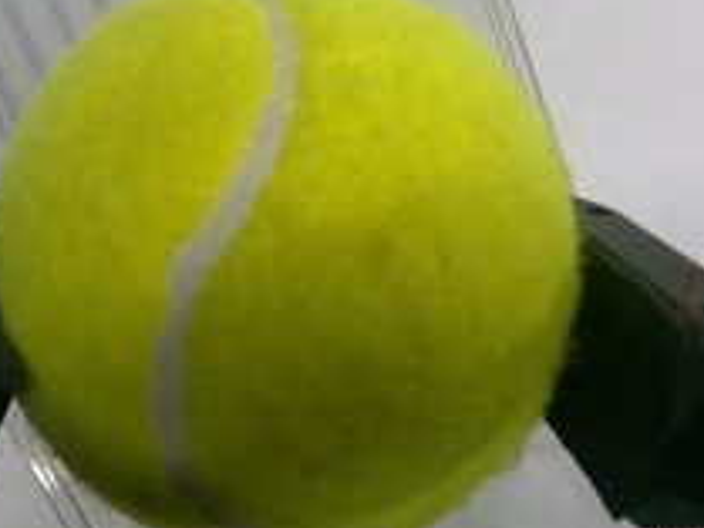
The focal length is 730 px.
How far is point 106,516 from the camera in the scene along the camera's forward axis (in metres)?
0.191

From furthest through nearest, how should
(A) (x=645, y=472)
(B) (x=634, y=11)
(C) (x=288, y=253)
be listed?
(B) (x=634, y=11) > (A) (x=645, y=472) > (C) (x=288, y=253)

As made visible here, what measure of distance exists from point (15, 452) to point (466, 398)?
0.150 meters

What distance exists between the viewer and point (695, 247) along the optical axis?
21.4 centimetres

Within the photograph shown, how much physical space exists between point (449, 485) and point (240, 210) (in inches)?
1.55

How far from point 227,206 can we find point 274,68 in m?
0.015

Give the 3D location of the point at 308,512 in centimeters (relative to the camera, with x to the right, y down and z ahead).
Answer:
(-0.5, 2.6, 7.5)

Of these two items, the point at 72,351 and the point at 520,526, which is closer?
the point at 72,351

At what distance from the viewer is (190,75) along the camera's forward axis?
0.071 meters

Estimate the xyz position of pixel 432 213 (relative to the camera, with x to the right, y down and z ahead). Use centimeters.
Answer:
(0.7, -0.5, 7.2)

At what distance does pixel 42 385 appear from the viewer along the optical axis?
75mm

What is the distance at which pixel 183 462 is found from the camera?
0.072 m

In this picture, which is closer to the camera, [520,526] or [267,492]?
[267,492]

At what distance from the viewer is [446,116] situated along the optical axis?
0.075 m

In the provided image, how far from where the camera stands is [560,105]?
0.197 metres

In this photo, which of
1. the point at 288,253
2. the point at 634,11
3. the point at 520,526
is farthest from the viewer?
the point at 520,526

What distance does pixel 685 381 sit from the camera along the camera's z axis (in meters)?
0.082

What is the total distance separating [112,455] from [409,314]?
34 mm

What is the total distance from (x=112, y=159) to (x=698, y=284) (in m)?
0.067

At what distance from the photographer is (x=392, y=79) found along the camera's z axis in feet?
0.242

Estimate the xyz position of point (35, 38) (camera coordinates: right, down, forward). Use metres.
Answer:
(-0.075, -0.054, 0.164)

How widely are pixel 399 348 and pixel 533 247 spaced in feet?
0.065

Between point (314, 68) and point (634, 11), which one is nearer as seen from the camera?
point (314, 68)
